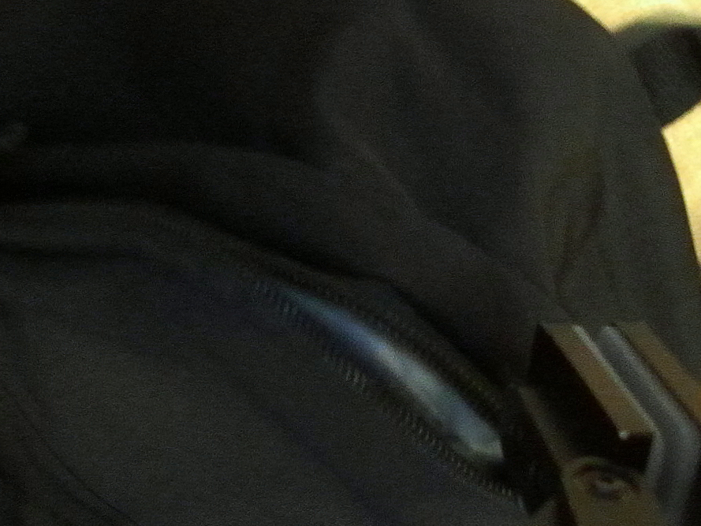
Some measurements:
**Question:** Work out how far the backpack near (400, 86) is from the camera's viewpoint. (in cm)
**Answer:** 21.9

**Question:** depth from camera for the spot at (595, 126)
(in cm)
**Answer:** 23.5

**Question:** In this picture, how far from the camera is the spot at (9, 173)? (in cm)
**Answer:** 21.8

**Question:** Where along the depth axis is the spot at (401, 41), counting from the camera? (in cm)
**Answer:** 22.2

